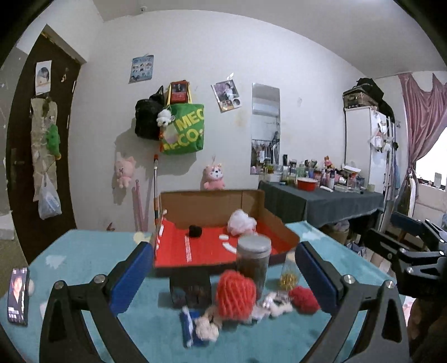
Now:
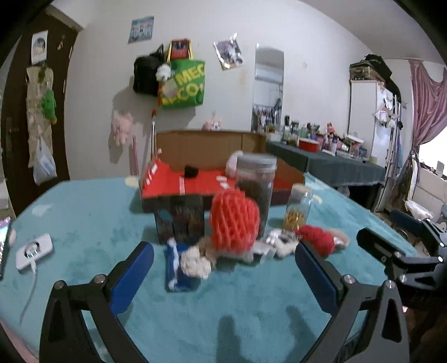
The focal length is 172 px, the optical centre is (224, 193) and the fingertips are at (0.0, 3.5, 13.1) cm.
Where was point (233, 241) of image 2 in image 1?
[235, 313]
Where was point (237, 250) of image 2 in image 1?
[238, 318]
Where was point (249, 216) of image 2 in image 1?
[247, 295]
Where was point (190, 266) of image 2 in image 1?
[203, 333]
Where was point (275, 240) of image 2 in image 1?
[270, 304]
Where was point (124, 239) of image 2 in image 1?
[142, 304]
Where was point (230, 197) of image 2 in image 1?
[232, 281]
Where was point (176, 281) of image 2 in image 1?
[192, 342]
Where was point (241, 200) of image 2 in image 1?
[241, 283]
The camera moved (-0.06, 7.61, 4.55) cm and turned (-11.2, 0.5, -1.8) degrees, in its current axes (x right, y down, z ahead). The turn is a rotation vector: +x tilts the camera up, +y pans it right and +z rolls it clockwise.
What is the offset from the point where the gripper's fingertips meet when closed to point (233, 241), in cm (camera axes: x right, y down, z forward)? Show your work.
In image 1: (235, 313)
Lens distortion: too large to triangulate
Depth by eye ~ 18.4 cm
Right of the camera = (x - centre x) * depth / focal length = (233 - 224) * 18.4 / 172 = 1.0 cm
Down from the camera = (y - centre y) * depth / focal length = (241 - 193) * 18.4 / 172 = 5.1 cm
From the fingertips = (right, down, depth) - fingertips = (1.0, 5.1, 18.4) - (0.0, 3.5, 13.1) = (1.0, 1.6, 5.3) cm
Between the fingers? no
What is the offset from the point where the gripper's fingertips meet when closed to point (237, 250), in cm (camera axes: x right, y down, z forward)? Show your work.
In image 1: (238, 318)
Lens distortion: too large to triangulate
Depth by eye ~ 18.4 cm
Right of the camera ~ 1.4 cm
Down from the camera ~ 6.3 cm
From the fingertips = (right, down, depth) - fingertips = (1.4, 6.3, 18.4) - (0.0, 3.5, 13.1) = (1.4, 2.8, 5.3) cm
Between the fingers? no
